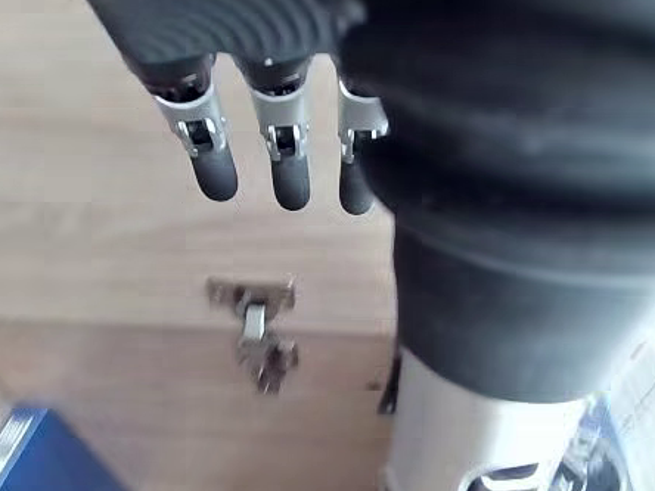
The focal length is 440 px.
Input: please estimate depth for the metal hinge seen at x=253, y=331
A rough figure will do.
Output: 27 cm.
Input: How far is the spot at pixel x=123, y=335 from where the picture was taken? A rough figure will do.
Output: 31 cm.
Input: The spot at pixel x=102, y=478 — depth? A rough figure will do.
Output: 46 cm.
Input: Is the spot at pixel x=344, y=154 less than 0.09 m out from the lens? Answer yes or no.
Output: No.
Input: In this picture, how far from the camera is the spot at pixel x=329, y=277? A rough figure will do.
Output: 26 cm.
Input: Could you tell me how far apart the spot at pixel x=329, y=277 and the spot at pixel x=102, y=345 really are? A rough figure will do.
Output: 18 cm.
